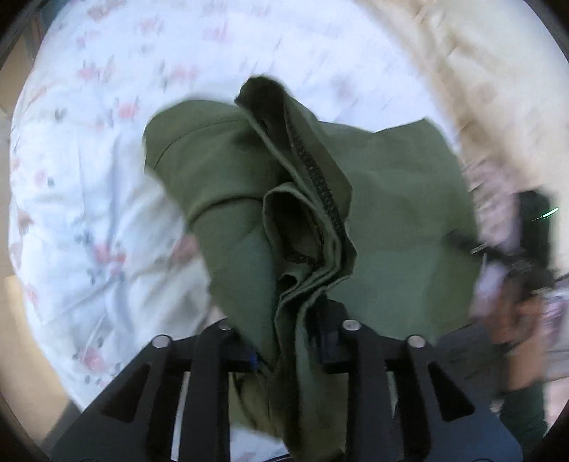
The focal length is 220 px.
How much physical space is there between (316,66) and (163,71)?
0.220 metres

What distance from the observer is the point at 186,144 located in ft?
0.334

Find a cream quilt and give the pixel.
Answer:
[491,82]

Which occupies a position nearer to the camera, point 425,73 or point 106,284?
point 106,284

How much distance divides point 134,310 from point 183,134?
0.134m

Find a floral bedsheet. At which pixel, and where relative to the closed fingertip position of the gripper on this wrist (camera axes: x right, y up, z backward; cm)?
(100, 199), offset (-14.4, 5.7, 0.6)

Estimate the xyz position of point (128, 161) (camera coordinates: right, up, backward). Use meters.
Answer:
(-0.128, 0.055, -0.139)

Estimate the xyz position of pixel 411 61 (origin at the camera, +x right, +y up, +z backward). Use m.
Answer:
(0.425, 0.561, -0.480)

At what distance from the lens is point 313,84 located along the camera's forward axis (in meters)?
0.254

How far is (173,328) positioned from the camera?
146 millimetres

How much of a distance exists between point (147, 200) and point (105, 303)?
0.295ft

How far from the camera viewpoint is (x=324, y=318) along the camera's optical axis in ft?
0.259

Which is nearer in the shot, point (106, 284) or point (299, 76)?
point (106, 284)

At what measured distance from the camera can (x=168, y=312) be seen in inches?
5.76

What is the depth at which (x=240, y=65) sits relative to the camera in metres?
0.201

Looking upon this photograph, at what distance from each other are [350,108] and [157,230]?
0.979 ft

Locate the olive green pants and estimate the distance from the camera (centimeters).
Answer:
(388, 199), 15.9 centimeters

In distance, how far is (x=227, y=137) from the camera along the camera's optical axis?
103 millimetres

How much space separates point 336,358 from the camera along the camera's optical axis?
0.062 metres

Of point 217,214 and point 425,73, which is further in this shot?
point 425,73
